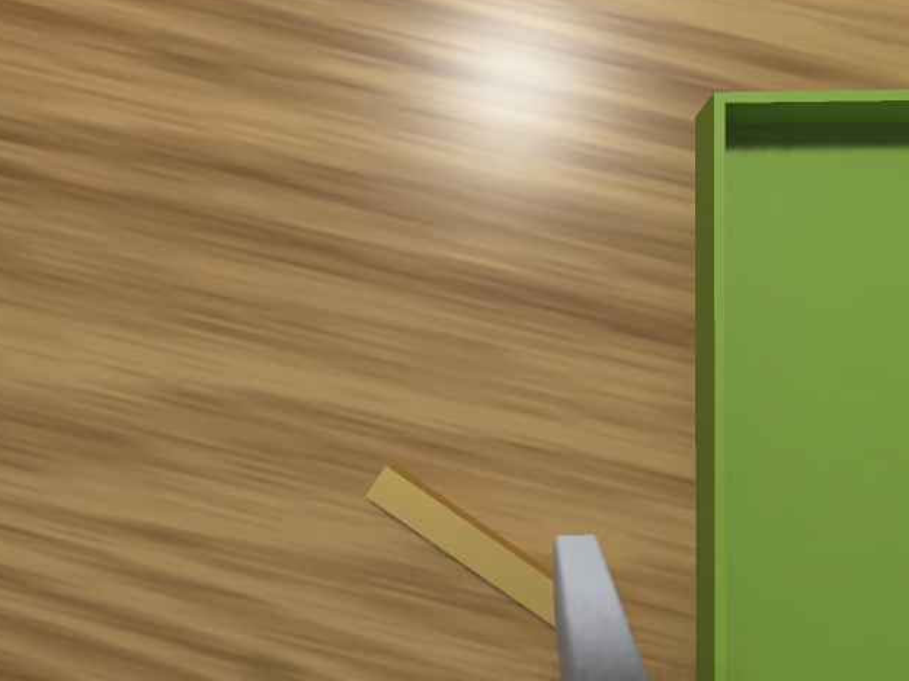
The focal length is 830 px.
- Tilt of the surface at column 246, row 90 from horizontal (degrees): 0
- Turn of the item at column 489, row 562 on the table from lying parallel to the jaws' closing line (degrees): 36
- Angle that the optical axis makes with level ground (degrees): 84
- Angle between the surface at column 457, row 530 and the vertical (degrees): 90
